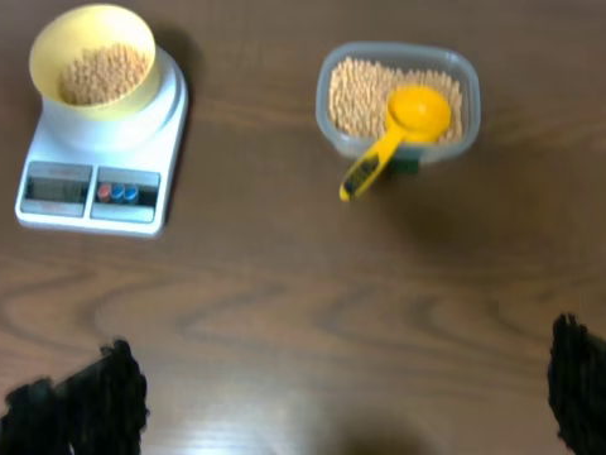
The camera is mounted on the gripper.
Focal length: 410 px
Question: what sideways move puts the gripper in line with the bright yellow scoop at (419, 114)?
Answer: From here, 8.2 cm to the right.

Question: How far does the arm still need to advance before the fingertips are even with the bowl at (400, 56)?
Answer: 38.4 cm more.

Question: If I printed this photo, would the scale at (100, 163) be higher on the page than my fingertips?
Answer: Yes.

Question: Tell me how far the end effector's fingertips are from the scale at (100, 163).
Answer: That's about 42.5 cm.

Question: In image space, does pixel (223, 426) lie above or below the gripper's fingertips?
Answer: In the picture, pixel (223, 426) is below the gripper's fingertips.

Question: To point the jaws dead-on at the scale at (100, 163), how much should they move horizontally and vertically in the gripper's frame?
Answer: It's 24.7 cm to the left and 4.7 cm down in the gripper's frame.

